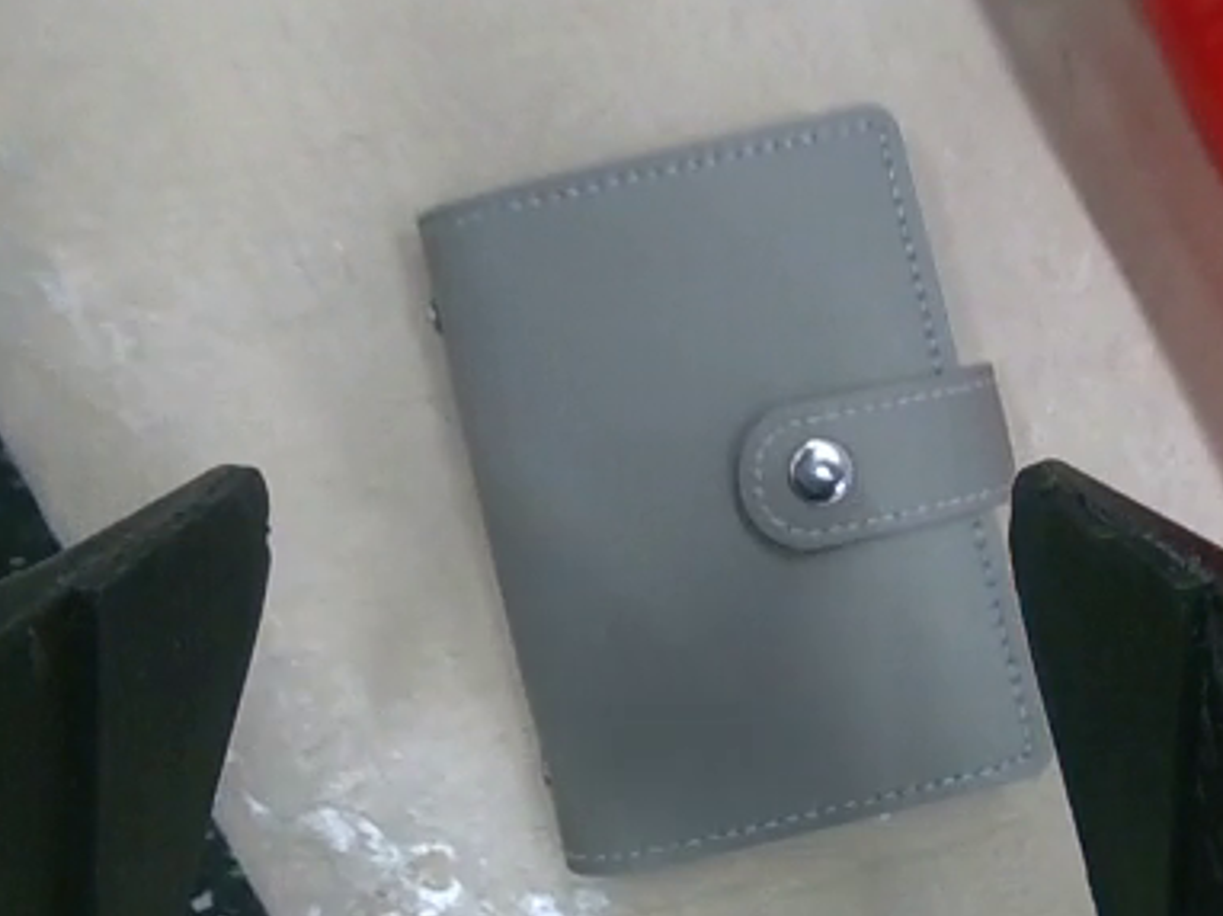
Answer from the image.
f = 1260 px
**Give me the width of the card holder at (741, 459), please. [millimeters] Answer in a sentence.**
The breadth of the card holder at (741, 459) is about 80 millimeters.

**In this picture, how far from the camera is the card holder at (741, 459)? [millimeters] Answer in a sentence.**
The distance from the camera to the card holder at (741, 459) is 188 millimeters.

